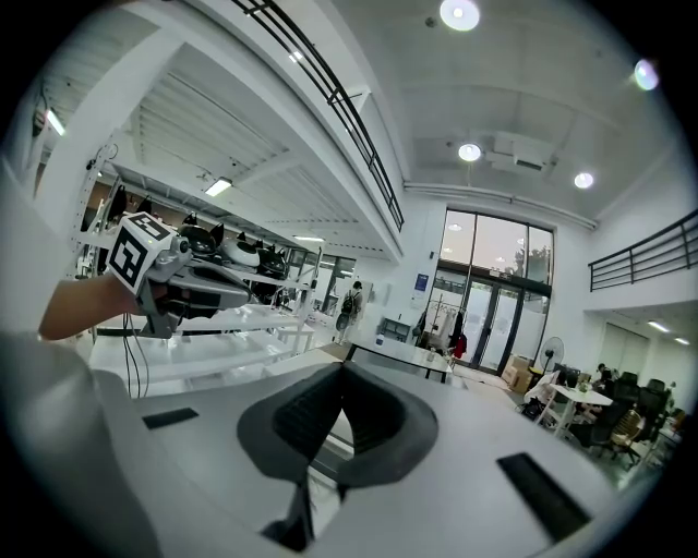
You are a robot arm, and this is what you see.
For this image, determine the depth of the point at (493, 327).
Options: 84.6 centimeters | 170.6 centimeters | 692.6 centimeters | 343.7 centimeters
343.7 centimeters
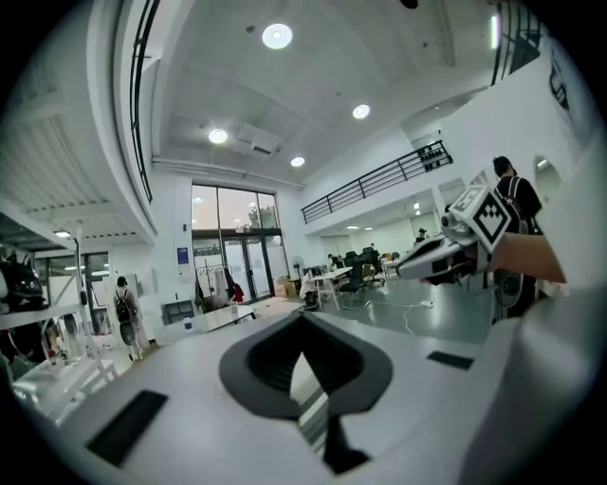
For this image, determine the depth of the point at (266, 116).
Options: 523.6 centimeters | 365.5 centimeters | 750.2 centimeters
365.5 centimeters
